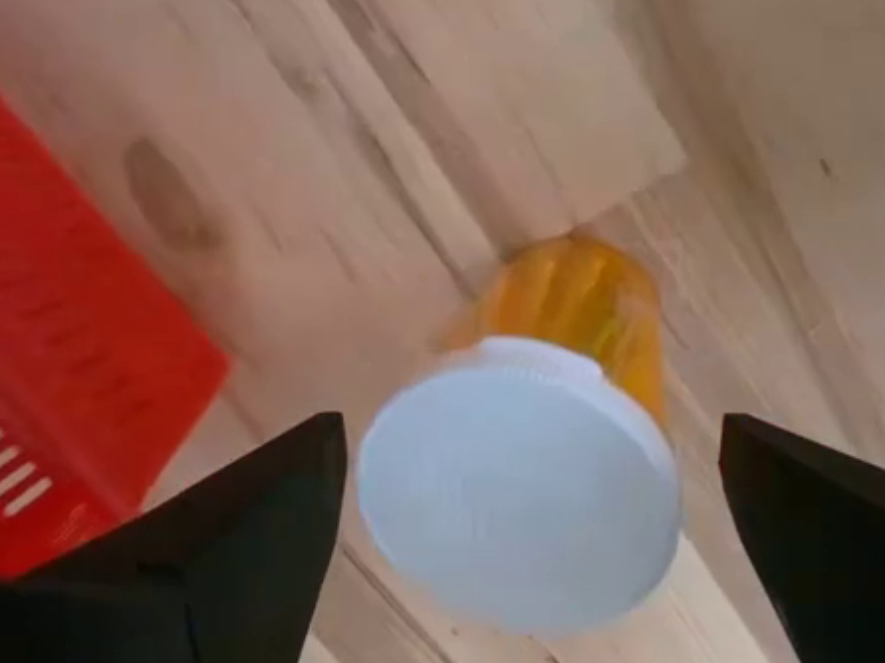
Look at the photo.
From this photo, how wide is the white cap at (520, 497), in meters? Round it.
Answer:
0.04
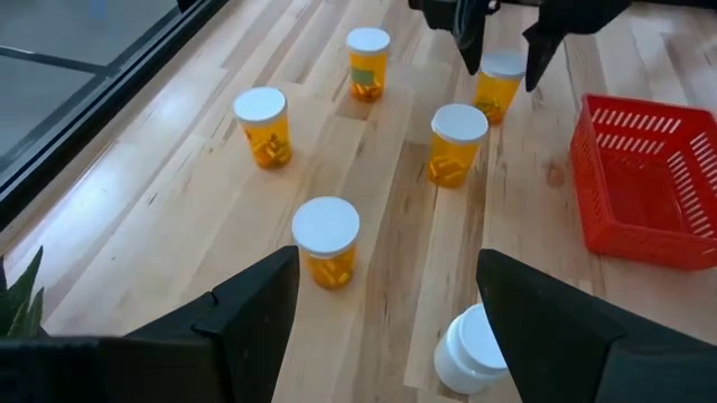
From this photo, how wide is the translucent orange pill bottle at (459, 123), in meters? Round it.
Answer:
0.04
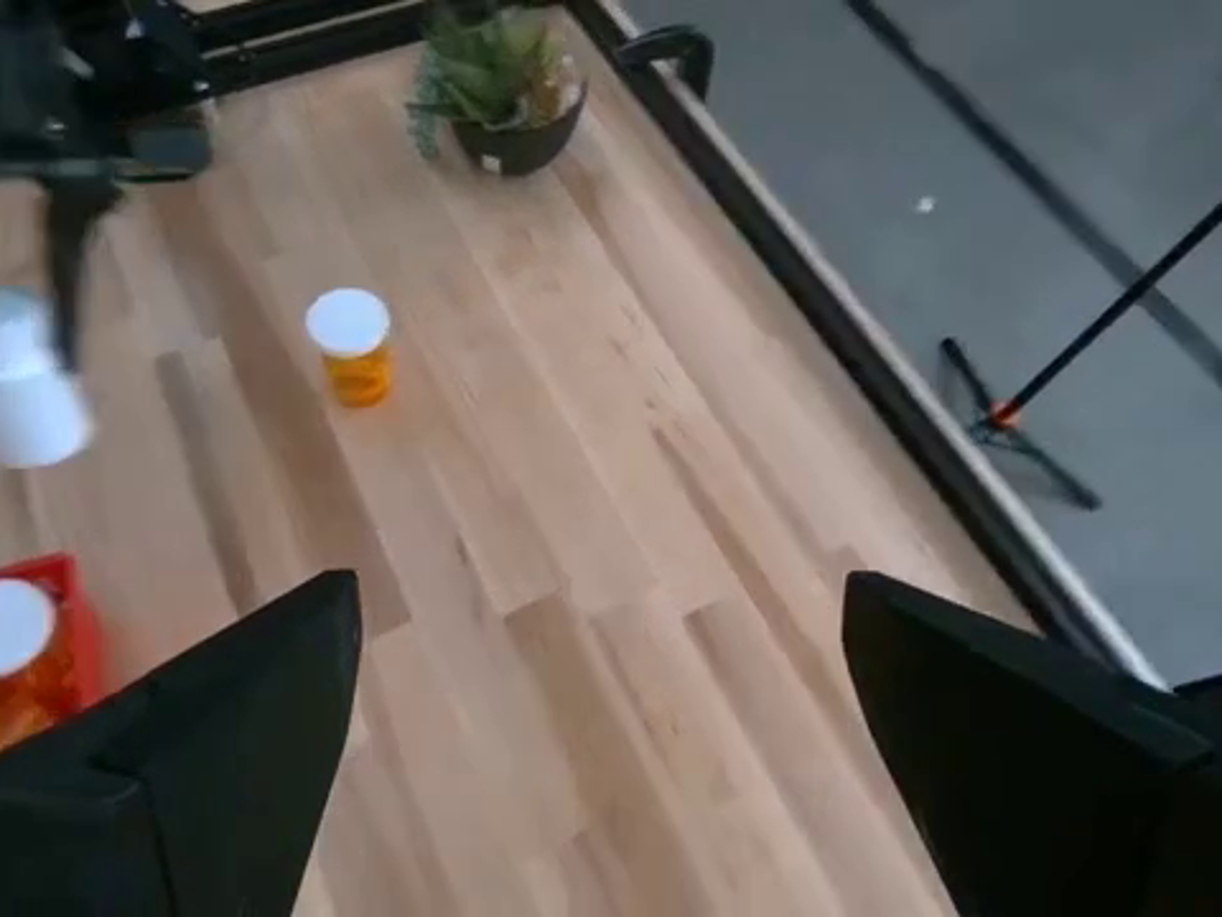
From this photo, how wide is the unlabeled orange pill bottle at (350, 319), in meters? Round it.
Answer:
0.03
